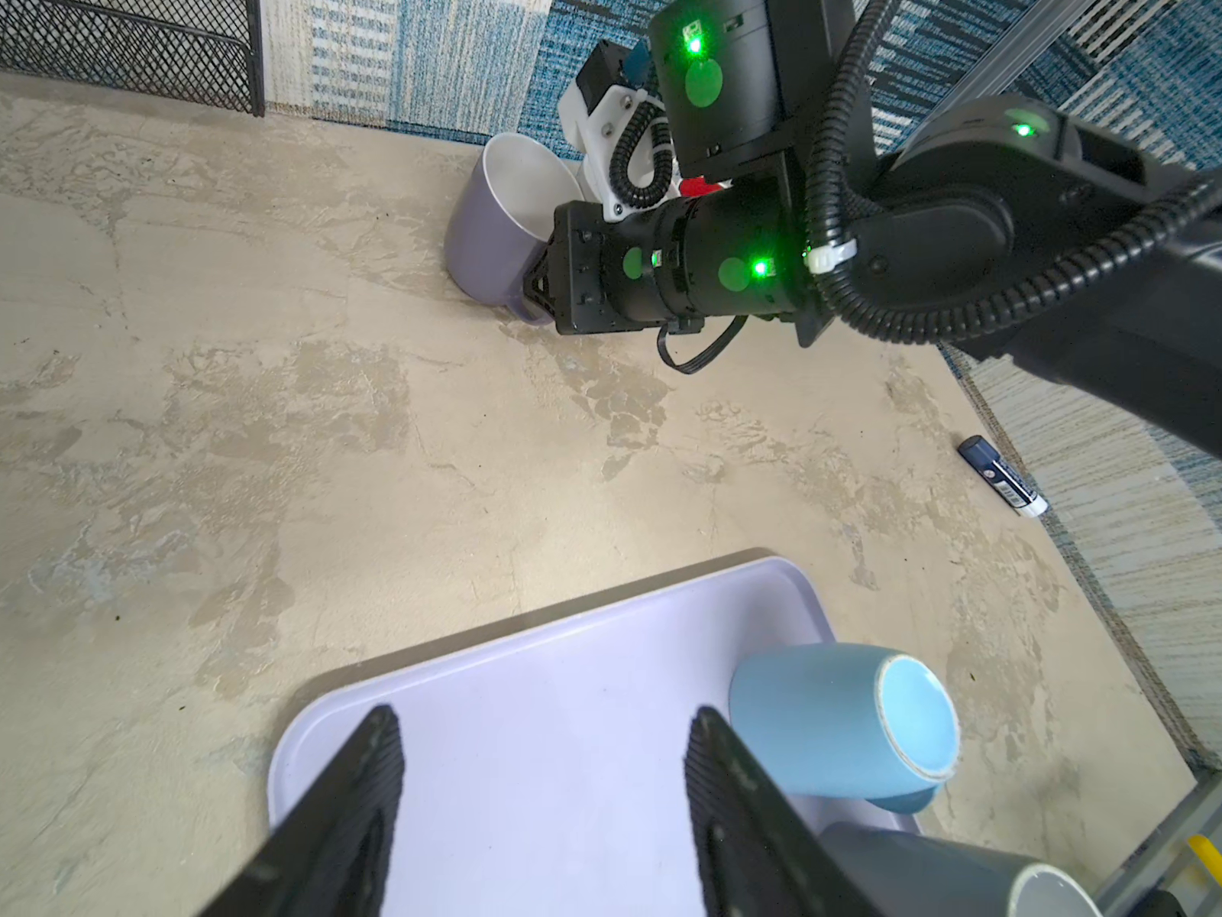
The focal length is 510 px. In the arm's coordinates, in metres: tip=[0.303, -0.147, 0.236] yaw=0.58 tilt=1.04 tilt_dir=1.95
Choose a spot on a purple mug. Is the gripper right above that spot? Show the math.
Purple mug: pixel (520, 183)
Going straight down, the gripper lands at: (405, 764)
Error right in the picture ≈ 0.029 m
Error up in the picture ≈ 0.369 m
Picture right, in the arm's axes = (cos(yaw), sin(yaw)) = (cos(0.58), sin(0.58)) = (0.836, 0.548)
Picture up, in the arm's axes = (-sin(yaw), cos(yaw)) = (-0.548, 0.836)
Move = error right × picture right + error up × picture up = 0.029 × (0.836, 0.548) + 0.369 × (-0.548, 0.836) = (-0.178, 0.324) m
Goal = tip + move = (0.303, -0.147) + (-0.178, 0.324) = (0.125, 0.177) m
Length of the move = √((-0.178)² + 0.324²) = 0.370 m
Lined up (within 0.02 m)? 0.370 ≥ 0.02, so no
